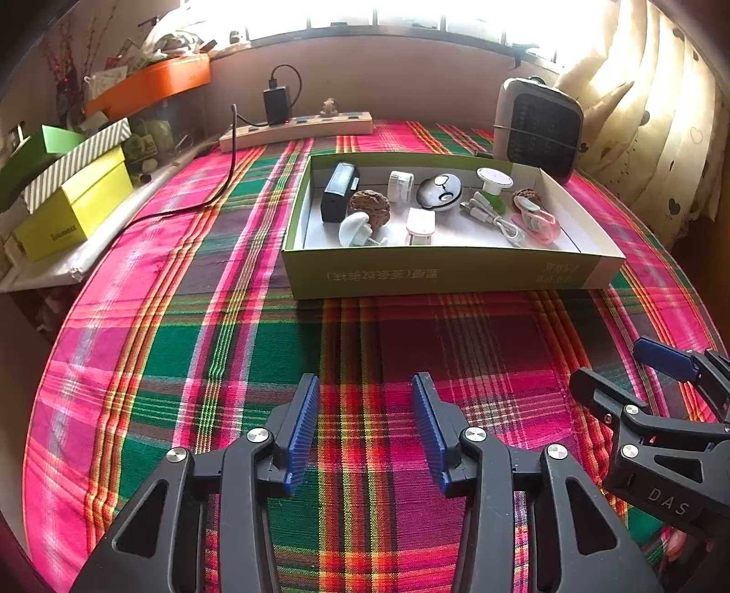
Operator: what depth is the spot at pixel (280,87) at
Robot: Roughly 33 centimetres.
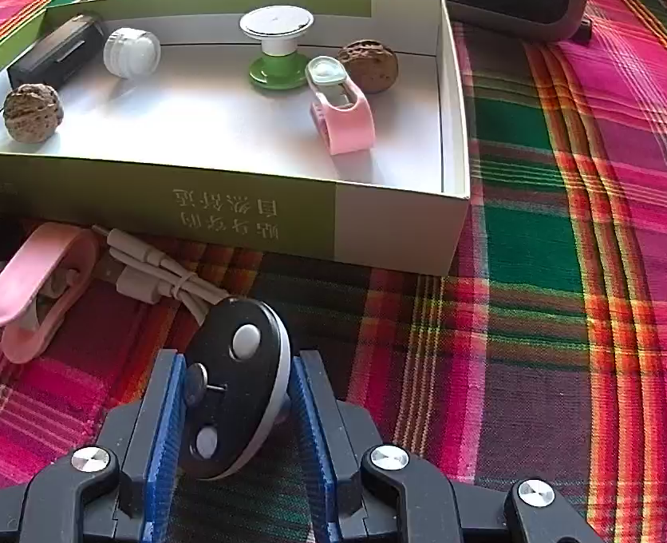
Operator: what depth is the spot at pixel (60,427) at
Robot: Roughly 12 centimetres.
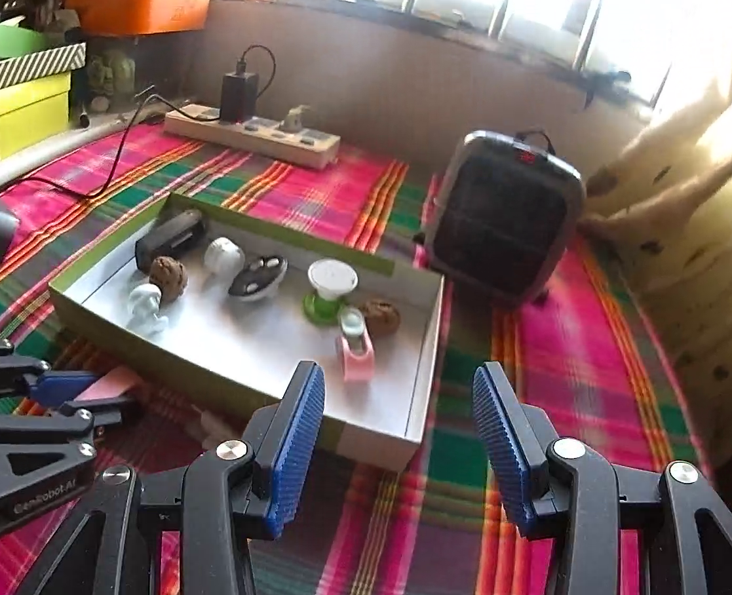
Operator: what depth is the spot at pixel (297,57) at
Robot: Roughly 58 centimetres.
